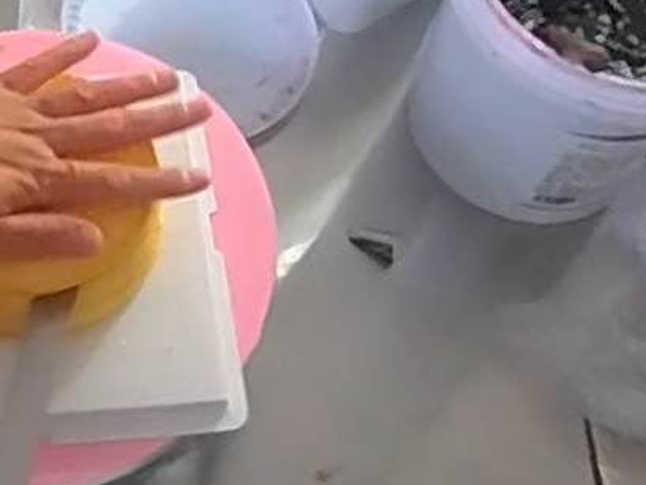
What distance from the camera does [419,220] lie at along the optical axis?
907mm

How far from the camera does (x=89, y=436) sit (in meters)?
0.540

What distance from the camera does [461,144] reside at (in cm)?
74.9

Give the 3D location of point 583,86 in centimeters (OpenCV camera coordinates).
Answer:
(14.8, -9.3, 65.0)

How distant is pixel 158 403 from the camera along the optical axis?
21.54 inches

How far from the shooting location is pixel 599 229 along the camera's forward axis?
835mm

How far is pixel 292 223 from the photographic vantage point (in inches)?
29.89

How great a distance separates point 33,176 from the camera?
495 mm

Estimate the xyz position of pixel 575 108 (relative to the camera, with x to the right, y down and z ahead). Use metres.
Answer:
(0.147, -0.082, 0.666)

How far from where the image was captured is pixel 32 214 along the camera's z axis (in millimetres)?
496

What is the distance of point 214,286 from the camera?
57.7 centimetres

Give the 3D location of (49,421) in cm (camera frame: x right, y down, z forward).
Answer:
(-14.2, 9.3, 53.1)
